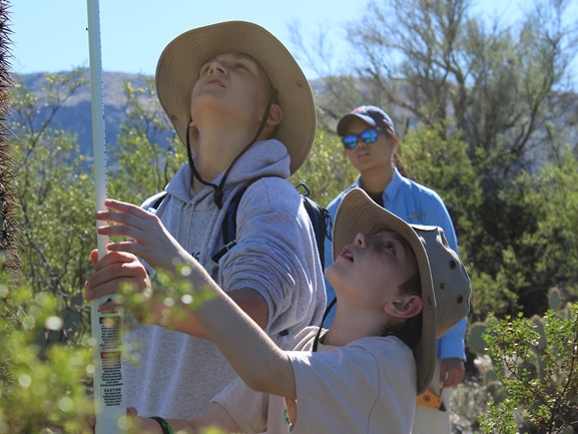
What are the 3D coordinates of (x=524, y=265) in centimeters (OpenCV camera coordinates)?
(314, 64, 1275)

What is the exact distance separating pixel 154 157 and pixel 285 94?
21.5ft

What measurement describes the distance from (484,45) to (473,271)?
10.8 meters

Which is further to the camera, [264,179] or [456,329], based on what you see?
[456,329]

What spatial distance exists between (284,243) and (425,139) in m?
10.5

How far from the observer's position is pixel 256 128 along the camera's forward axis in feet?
9.75

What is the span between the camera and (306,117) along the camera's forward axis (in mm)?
3106

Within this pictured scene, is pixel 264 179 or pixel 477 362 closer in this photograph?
pixel 264 179

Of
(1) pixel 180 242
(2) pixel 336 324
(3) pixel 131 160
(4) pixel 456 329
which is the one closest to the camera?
(2) pixel 336 324

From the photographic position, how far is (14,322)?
2281 millimetres

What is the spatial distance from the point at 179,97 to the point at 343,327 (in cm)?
135

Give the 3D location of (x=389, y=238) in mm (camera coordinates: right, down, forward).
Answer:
(257, 54, 2447)

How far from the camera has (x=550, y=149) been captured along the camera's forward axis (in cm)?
1880

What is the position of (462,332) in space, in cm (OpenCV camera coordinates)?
(83, 55, 456)

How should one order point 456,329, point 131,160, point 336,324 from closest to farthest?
point 336,324, point 456,329, point 131,160

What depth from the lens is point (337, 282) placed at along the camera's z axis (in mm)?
2312

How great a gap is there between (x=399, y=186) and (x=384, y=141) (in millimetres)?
293

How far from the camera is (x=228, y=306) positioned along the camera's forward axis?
176 cm

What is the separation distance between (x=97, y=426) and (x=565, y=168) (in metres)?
10.9

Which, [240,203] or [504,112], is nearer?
[240,203]

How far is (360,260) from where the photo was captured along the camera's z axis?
2.36 m

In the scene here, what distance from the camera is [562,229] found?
11525 mm

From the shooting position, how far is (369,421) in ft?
6.64
